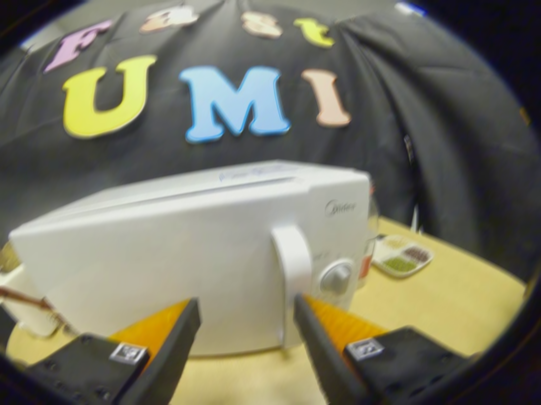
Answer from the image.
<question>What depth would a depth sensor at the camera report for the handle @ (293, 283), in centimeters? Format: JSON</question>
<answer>{"result_cm": 13.9}</answer>
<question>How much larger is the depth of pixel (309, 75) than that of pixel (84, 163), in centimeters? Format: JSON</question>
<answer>{"result_cm": 28.4}</answer>
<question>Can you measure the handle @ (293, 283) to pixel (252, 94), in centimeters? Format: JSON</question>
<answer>{"result_cm": 69.1}</answer>
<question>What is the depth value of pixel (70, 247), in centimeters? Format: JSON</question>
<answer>{"result_cm": 11.5}</answer>
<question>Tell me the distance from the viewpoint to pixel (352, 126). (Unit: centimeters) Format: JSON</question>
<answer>{"result_cm": 79.1}</answer>
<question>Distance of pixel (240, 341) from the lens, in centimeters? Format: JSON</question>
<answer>{"result_cm": 19.1}</answer>
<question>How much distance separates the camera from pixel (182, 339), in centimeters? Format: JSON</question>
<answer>{"result_cm": 8.5}</answer>
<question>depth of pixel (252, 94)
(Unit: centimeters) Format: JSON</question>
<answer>{"result_cm": 61.9}</answer>
